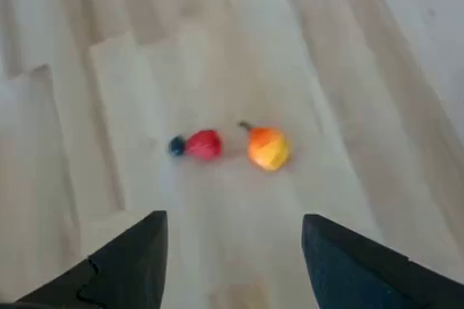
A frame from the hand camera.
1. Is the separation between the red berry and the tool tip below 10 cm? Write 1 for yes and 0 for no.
0
